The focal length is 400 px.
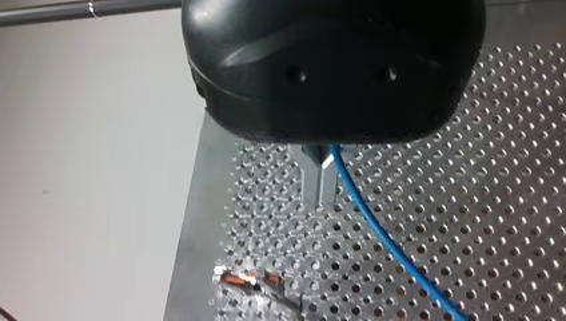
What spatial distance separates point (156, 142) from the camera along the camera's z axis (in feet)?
4.785

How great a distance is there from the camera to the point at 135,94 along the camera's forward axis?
1.562 meters

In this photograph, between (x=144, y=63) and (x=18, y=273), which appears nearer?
(x=18, y=273)

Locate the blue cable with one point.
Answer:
(374, 228)

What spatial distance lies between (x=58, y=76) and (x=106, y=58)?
224mm

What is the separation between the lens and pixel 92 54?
1.692m

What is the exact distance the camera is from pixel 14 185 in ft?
4.988

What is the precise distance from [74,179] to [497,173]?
4.754 ft

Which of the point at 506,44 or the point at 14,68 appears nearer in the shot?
the point at 506,44

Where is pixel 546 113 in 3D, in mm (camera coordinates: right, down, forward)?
(265, -57, 414)

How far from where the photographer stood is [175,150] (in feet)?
4.693

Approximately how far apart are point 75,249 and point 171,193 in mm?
365

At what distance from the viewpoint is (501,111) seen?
426 millimetres

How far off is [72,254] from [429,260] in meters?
1.303

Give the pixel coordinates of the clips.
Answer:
(238,277)

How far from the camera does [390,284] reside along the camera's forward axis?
0.379 meters

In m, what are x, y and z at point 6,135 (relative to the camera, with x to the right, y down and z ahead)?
(-1.122, -0.134, 1.628)

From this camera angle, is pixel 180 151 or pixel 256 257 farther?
pixel 180 151

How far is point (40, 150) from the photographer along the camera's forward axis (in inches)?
61.43
